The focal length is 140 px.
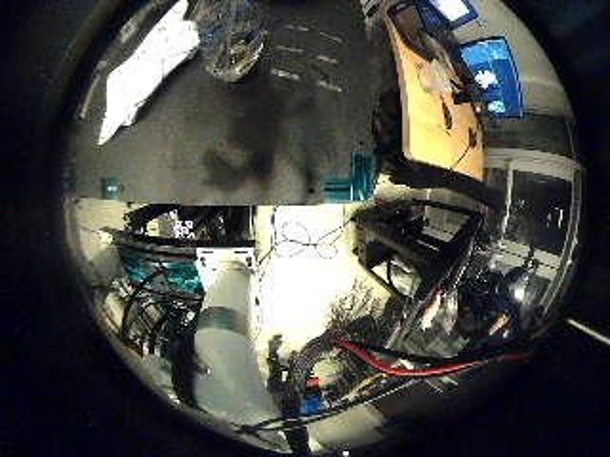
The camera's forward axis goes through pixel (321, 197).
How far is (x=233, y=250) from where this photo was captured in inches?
10.06

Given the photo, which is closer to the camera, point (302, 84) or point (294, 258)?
point (302, 84)

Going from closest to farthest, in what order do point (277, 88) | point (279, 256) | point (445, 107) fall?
1. point (277, 88)
2. point (445, 107)
3. point (279, 256)

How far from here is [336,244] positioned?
1.269 meters

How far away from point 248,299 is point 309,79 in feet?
1.374

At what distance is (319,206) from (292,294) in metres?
0.893

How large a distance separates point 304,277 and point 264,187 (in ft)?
4.126

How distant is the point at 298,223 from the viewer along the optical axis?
1.096m

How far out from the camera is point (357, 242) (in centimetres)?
135.8

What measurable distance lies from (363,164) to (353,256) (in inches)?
51.84

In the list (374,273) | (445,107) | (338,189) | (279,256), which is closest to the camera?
(338,189)

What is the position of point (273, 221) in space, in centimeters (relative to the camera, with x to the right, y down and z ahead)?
(-39.1, 21.7, 101.6)

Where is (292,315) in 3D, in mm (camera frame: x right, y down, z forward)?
(-350, 1288, 1182)

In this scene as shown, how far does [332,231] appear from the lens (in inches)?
48.30

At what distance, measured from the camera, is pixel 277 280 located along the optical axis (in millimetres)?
1087

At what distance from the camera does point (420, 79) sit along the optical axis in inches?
12.53

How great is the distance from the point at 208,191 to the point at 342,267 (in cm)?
142.8

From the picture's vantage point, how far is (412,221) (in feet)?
4.066

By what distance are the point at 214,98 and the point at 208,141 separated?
0.229 feet

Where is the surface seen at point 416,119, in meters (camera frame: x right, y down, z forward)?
(0.257, -0.209, 0.332)

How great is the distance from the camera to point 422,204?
127.0 centimetres

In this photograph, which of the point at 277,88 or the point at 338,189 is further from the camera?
the point at 338,189

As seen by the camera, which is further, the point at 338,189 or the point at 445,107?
the point at 445,107
